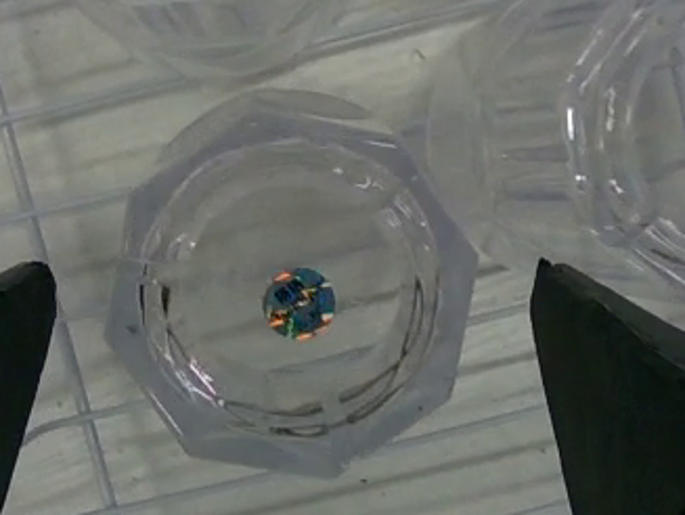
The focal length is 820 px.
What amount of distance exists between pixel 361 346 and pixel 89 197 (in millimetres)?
134

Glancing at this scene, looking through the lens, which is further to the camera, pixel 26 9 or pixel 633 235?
pixel 26 9

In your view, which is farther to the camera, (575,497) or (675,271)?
(675,271)

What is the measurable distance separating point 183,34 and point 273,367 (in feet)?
0.21

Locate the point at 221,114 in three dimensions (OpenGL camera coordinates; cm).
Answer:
(-3.7, 4.4, -24.7)

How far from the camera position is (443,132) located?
0.824ft

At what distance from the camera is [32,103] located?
0.803 ft

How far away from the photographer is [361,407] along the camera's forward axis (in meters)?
0.15

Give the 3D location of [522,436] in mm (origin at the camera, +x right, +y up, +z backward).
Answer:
(58, -58, -270)

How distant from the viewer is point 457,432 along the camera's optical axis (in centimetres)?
26.9

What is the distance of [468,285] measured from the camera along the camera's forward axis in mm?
152

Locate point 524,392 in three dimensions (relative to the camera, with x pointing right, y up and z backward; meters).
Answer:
(0.059, -0.043, -0.268)

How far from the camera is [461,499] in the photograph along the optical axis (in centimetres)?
27.3

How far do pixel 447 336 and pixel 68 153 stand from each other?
148 millimetres

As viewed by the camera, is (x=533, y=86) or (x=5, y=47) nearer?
(x=533, y=86)

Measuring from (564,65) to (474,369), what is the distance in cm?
13.8

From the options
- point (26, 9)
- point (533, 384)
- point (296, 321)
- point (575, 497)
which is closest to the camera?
point (575, 497)

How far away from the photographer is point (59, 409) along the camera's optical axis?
262 millimetres

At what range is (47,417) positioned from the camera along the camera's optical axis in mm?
262

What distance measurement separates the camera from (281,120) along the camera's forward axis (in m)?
0.14

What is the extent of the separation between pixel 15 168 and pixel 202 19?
0.13m

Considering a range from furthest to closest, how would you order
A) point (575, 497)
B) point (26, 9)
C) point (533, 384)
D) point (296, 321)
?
point (533, 384) → point (26, 9) → point (296, 321) → point (575, 497)

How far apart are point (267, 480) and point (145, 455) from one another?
0.04 m
